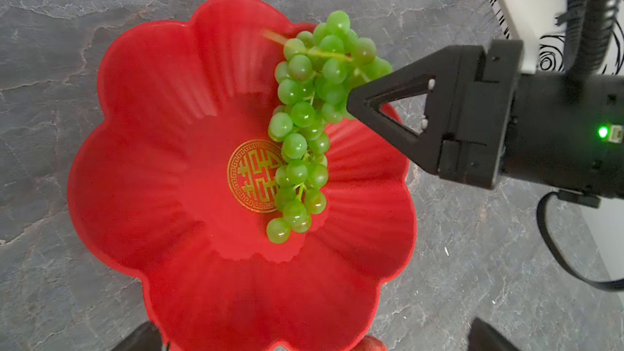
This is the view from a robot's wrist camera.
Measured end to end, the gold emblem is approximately 0.06 metres.
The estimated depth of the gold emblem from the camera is 0.28 metres.
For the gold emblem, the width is 0.04 metres.
